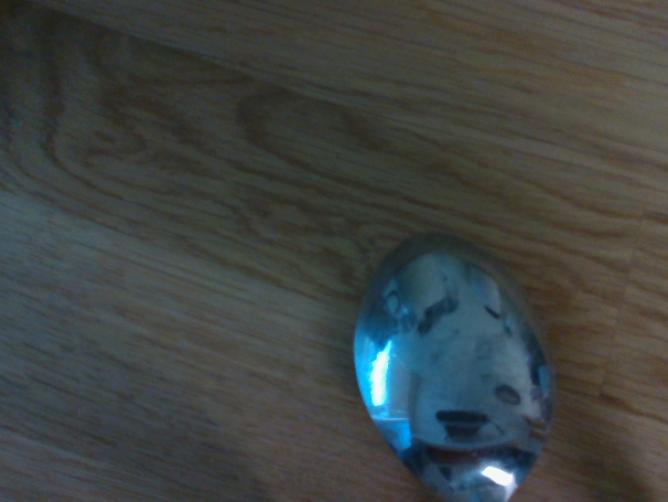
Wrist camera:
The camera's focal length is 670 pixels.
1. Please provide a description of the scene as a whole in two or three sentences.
A shiny metal spoon lies with its rounded back facing the camera on a brown wood-grain surface. Its polished bowl shows bright highlights and dark reflections, and it extends to the bottom edge of the image. The remainder of the surface is bare and rather dimly lit.
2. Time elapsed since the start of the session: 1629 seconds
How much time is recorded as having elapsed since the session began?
The recorded elapsed time is 1629 seconds.
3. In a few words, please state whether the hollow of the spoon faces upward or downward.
It faces downward.
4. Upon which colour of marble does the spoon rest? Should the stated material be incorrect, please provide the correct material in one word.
Wood
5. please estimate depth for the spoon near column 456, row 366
0.131 meters.
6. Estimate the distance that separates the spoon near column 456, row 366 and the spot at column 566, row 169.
0.060 meters.
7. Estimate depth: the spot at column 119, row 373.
0.150 meters.
